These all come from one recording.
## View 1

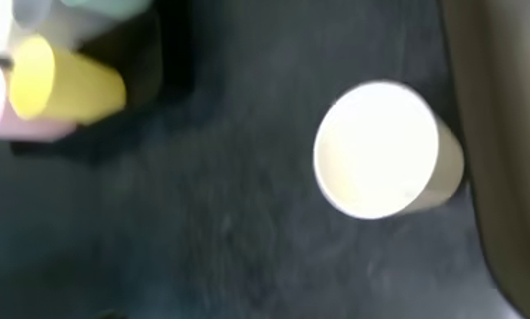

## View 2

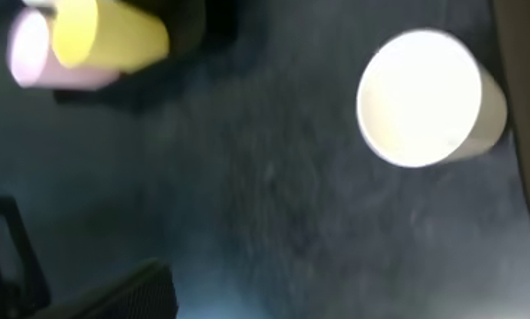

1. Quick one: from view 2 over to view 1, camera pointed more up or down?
up
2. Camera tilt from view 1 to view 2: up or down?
down
